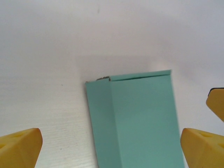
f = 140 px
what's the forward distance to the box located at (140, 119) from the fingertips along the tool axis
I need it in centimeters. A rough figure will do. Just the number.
5

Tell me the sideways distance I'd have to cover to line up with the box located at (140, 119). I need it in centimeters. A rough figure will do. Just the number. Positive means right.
3

